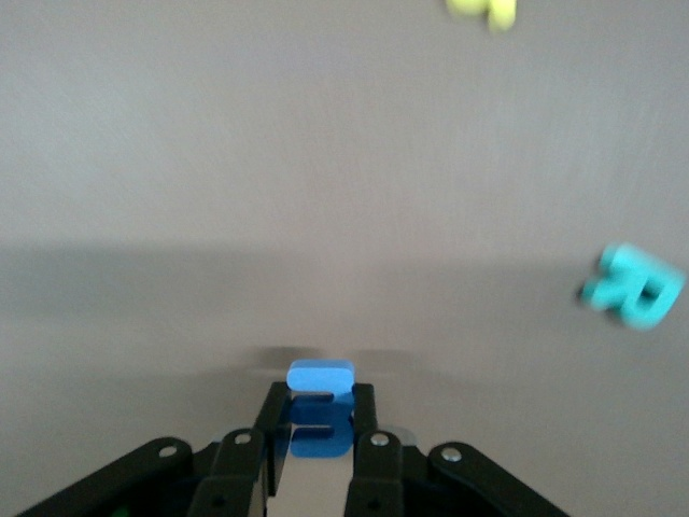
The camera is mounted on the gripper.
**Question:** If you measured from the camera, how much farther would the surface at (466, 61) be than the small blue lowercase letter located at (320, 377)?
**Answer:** 30 mm.

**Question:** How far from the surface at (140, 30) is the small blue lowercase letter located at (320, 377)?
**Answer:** 159 mm.

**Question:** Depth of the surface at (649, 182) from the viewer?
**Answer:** 181 mm.

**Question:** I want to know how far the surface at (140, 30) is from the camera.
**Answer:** 172 mm.

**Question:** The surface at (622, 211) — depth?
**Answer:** 183 mm.

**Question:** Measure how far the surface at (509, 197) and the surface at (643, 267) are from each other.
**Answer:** 65 mm.

